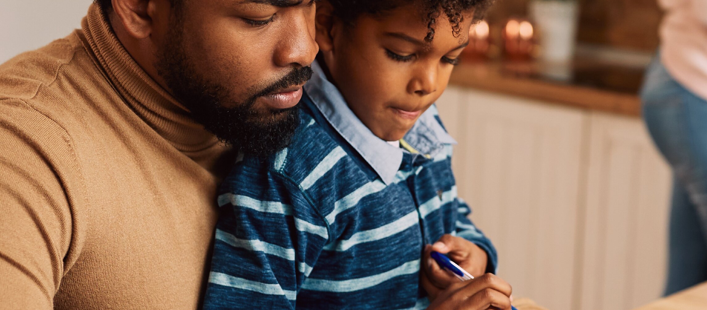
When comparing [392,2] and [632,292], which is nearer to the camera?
[392,2]

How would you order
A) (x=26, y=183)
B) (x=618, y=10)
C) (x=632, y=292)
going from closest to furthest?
(x=26, y=183) → (x=632, y=292) → (x=618, y=10)

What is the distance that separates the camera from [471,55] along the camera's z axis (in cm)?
332

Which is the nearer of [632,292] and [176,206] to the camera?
[176,206]

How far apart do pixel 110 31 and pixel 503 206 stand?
6.96 feet

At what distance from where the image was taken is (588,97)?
272 cm

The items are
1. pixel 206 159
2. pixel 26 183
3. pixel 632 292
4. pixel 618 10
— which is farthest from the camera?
pixel 618 10

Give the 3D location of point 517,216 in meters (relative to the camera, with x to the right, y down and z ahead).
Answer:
(0.41, 0.15, 2.97)

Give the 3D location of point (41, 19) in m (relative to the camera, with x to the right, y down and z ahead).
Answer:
(-0.84, -0.37, 3.35)

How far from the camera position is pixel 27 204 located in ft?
2.75

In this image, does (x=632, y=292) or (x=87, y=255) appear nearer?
(x=87, y=255)

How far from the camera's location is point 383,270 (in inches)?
41.9

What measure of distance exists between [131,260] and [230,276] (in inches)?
3.1

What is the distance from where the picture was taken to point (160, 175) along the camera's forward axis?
961mm

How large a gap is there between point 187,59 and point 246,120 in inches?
2.6

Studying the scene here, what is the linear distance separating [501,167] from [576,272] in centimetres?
33

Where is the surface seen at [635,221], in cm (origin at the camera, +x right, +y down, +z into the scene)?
(64, 15, 270)

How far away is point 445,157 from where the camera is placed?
45.9 inches

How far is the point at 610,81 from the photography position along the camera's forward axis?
2.92 meters

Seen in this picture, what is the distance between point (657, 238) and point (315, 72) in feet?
5.76

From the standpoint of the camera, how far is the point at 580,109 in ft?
9.08

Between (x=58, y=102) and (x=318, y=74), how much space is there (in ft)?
0.82

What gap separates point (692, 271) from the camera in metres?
2.21
